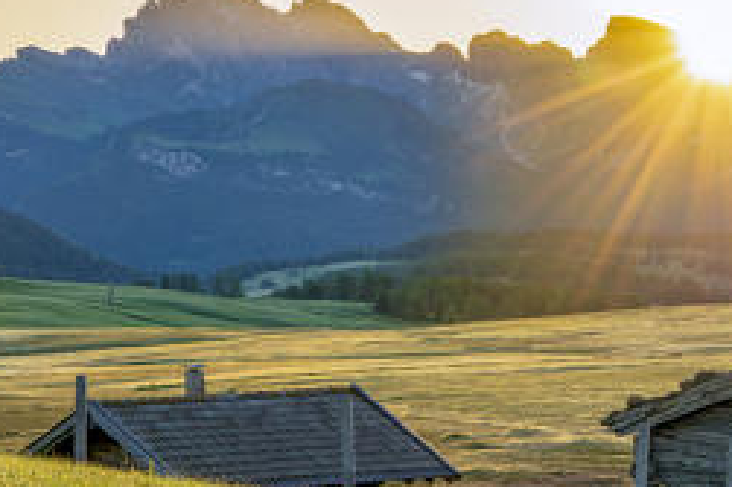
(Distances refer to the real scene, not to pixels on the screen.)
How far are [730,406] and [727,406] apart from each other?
109 millimetres

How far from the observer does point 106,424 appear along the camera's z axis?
30.8 m

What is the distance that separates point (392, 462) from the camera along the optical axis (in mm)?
32557

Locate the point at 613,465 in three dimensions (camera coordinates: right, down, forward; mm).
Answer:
(10060, 8950, 61488)

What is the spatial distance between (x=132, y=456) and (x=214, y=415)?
219 centimetres

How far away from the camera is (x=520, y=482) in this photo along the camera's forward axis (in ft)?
184

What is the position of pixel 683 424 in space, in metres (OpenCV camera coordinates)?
(8.24, 4.67, 39.17)

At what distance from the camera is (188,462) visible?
29945 mm

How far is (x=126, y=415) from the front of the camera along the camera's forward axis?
30987 millimetres

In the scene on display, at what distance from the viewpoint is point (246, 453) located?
3096 centimetres

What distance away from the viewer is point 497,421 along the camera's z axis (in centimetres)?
7836

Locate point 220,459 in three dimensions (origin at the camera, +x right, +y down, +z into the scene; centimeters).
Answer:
(-292, 430, 3053)

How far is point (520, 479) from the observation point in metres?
57.1

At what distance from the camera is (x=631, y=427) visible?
39546mm
